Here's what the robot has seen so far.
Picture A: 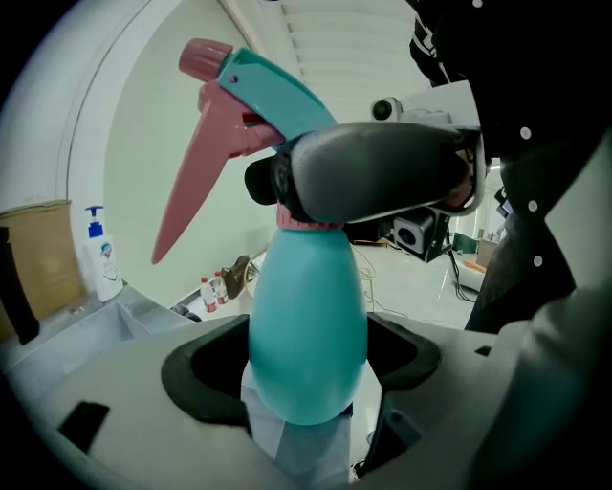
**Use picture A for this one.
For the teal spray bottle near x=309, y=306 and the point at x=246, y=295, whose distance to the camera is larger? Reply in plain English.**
The point at x=246, y=295 is further away.

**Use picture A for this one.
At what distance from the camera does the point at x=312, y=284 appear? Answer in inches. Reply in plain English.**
It's about 2.3 inches away.

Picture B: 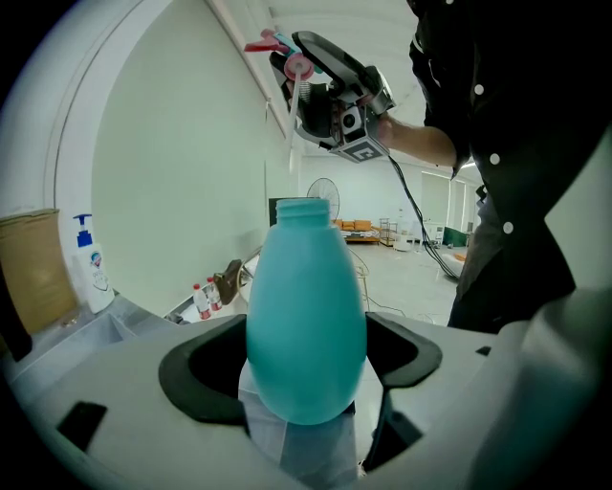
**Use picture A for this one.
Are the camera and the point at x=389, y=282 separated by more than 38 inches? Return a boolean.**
true

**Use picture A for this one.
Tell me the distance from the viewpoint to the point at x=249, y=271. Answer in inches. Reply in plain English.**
It's about 45.5 inches away.

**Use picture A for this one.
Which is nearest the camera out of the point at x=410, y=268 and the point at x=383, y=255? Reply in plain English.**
The point at x=410, y=268 is nearer.

